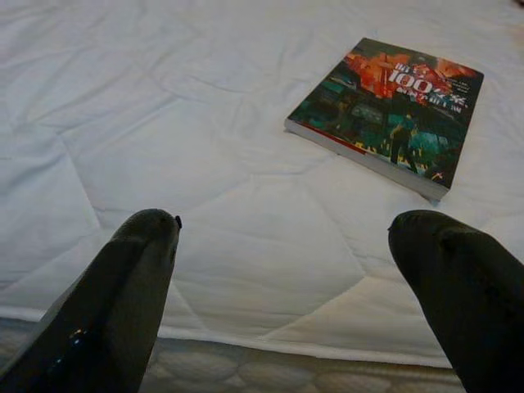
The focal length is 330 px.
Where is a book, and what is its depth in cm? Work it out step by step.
Pixel: (393, 106)
Opposite edges: (327, 74), (464, 141)
Apparent size = √((464 - 327)² + (141 - 74)²) = 153 px
Physical size ≈ 14.1 cm
Distance = focal length · physical size / apparent size = 330 · 14.1 / 153 = 30.4 cm
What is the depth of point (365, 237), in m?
0.246
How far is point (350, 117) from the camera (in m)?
0.295
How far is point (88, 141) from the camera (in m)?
0.260
